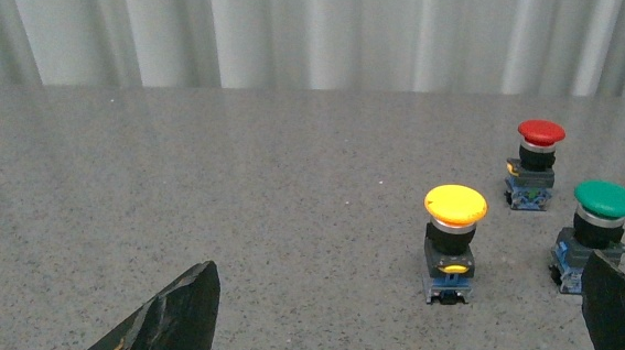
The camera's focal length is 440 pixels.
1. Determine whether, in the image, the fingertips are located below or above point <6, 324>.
Above.
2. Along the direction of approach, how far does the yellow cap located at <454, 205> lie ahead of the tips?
152 millimeters.
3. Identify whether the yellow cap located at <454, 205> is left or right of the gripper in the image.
Right.
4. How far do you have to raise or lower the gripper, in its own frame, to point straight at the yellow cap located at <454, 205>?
Down: 82 millimeters.
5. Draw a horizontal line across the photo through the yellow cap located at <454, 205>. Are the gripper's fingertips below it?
Yes.
